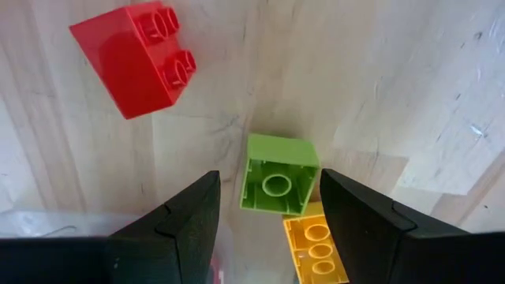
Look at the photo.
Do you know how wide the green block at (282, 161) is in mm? 33 millimetres
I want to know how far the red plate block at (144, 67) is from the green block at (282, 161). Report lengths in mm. 63 millimetres
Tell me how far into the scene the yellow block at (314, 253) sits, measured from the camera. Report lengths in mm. 143 millimetres
